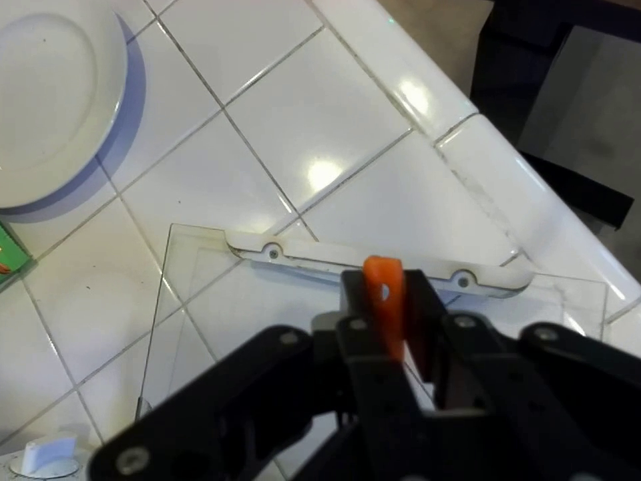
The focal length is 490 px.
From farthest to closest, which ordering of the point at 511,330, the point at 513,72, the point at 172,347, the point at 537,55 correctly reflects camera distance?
the point at 513,72 → the point at 537,55 → the point at 172,347 → the point at 511,330

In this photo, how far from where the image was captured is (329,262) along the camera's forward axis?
0.312 metres

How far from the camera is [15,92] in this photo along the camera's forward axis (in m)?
0.423

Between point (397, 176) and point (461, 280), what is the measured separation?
3.68 inches

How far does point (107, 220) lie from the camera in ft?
1.288

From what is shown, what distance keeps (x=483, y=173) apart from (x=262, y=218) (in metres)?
0.159

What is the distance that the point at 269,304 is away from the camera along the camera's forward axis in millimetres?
353

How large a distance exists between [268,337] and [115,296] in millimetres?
299

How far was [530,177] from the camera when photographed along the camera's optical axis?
0.333m

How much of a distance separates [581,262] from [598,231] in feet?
3.438

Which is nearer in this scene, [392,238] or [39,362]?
[392,238]

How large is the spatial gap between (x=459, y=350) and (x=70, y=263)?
365mm

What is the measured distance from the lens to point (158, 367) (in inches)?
14.25

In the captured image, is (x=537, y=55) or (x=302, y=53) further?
(x=537, y=55)

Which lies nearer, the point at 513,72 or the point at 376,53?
the point at 376,53

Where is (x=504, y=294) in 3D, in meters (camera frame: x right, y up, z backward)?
(0.106, -0.032, -0.288)

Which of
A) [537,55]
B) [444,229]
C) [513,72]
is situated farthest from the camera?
[513,72]

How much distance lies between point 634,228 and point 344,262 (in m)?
1.172

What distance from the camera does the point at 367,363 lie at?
0.103 metres

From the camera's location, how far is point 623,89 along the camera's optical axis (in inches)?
50.02

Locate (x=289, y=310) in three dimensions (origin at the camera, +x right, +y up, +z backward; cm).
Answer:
(-2.2, -5.0, -34.9)

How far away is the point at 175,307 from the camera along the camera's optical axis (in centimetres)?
36.7

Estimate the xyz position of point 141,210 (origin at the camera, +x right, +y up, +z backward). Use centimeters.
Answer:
(-14.5, 2.4, -38.8)
